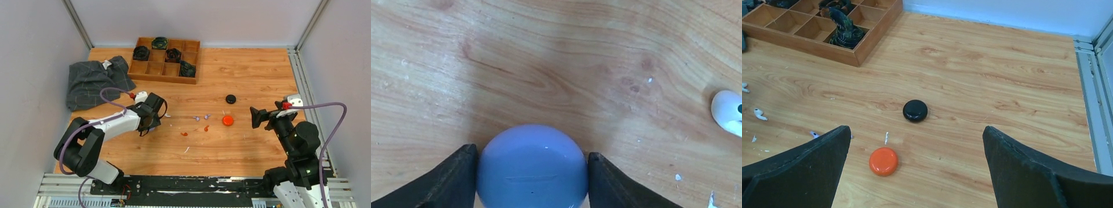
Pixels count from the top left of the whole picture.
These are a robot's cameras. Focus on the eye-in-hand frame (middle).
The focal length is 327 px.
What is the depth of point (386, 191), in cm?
15.7
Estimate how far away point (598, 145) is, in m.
0.151
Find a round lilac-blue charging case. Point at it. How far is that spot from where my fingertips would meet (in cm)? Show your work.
Where the fingertips would meet: at (532, 158), depth ≈ 14.9 cm
Round lilac-blue charging case: at (530, 176), depth ≈ 13.3 cm
Forward = object depth - fingertip depth = 13.3 - 14.9 = -1.6 cm
Right of the fingertips ≈ -0.1 cm
Down from the fingertips ≈ 0.5 cm
Straight-line distance = √(forward² + right² + down²) = √((-1.6)² + (-0.1)² + 0.5²) = 1.7 cm
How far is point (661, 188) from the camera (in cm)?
15.9
